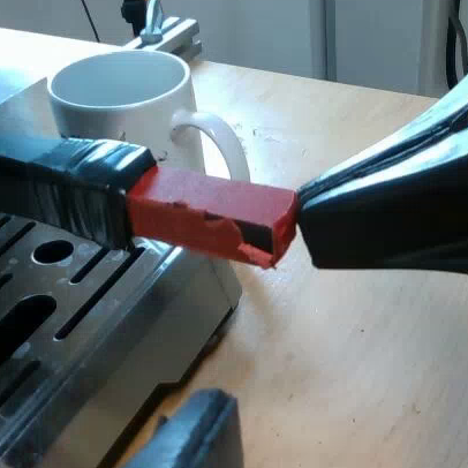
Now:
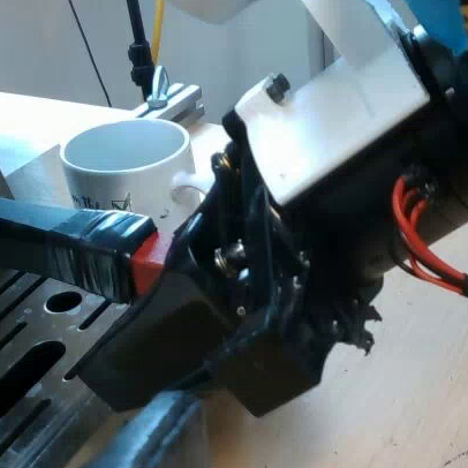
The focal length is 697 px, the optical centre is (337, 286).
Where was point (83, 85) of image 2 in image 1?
[70, 22]
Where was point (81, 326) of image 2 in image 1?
[73, 279]
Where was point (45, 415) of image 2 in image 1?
[34, 378]
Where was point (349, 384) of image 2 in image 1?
[366, 346]
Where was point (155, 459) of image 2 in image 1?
on the gripper
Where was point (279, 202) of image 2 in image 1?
moved
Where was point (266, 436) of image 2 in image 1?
[277, 401]
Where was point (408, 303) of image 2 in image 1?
hidden
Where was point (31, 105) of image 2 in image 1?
[16, 38]
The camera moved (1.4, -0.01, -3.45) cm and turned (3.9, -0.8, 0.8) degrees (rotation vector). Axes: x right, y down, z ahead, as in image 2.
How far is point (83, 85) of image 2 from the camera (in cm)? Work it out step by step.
Same point in image 1: (70, 22)
Lens distortion: small
With the camera's turn undone = (70, 22) rotated by (-3.9, 0.8, -0.8) degrees = (84, 80)
Disparity in y = 80 - 85 = -5 px, too small to triangulate
Depth ≈ 137.3 cm
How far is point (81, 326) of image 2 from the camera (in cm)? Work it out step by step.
Same point in image 1: (73, 279)
Lens distortion: small
With the camera's turn undone = (73, 279) rotated by (-3.9, 0.8, -0.8) degrees = (84, 330)
Disparity in y = 330 - 326 = 4 px, too small to triangulate
Depth ≈ 35.6 cm
